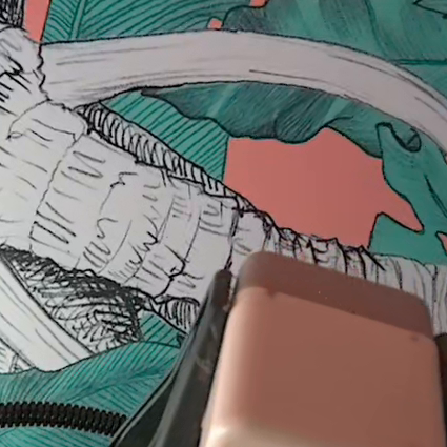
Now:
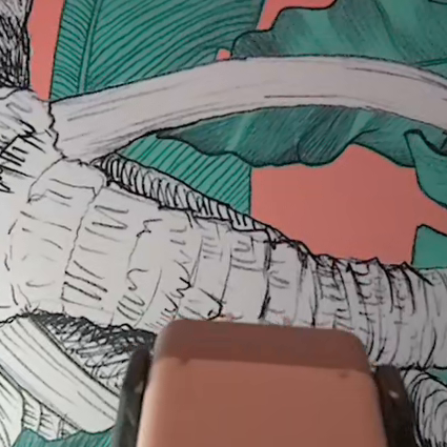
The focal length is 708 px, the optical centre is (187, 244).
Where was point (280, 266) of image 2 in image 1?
[245, 234]
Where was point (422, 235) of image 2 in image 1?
[381, 222]
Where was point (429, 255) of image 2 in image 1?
[385, 242]
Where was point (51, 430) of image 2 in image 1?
[3, 364]
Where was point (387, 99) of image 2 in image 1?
[364, 90]
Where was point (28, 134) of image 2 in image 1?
[16, 72]
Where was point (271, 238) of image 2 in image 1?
[240, 206]
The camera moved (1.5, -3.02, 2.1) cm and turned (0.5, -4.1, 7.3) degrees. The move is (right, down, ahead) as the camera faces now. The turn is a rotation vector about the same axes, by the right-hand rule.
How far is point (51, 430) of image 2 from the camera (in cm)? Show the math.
In image 1: (3, 364)
Lens distortion: small, but non-square pixels can throw off triangulation
Estimated depth ≈ 62.9 cm
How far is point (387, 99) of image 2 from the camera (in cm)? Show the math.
In image 1: (364, 90)
Lens distortion: small, but non-square pixels can throw off triangulation
Estimated depth ≈ 60.6 cm
